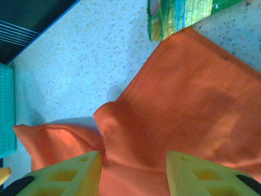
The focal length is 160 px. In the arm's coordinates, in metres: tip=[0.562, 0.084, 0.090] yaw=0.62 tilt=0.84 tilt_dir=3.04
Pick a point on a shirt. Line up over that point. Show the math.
Shirt: at (183, 106)
Spot straight below the gripper: (179, 141)
Offset right in the image ≈ 0.002 m
Offset up in the image ≈ 0.030 m
Image right, in the arm's axes = (cos(yaw), sin(yaw)) = (cos(0.62), sin(0.62)) = (0.814, 0.581)
Image up, in the arm's axes = (-sin(yaw), cos(yaw)) = (-0.581, 0.814)
Move = offset right × image right + offset up × image up = 0.002 × (0.814, 0.581) + 0.030 × (-0.581, 0.814) = (-0.016, 0.026) m
Target = tip + move = (0.562, 0.084) + (-0.016, 0.026) = (0.546, 0.110) m
Distance to move = √((-0.016)² + 0.026²) = 0.031 m
Lined up to begin with (within 0.02 m)? 0.031 ≥ 0.02, so no
